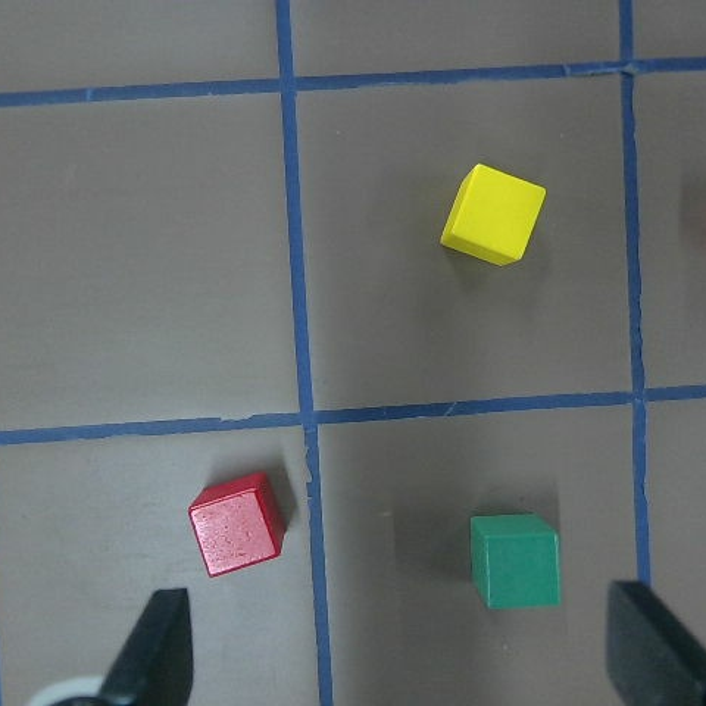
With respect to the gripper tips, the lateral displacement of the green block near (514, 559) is 100 millimetres to the right.
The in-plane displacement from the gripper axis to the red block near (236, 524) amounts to 82 millimetres to the left and 83 millimetres down.
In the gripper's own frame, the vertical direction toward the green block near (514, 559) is down.
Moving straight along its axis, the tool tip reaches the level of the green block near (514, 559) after 280 millimetres.
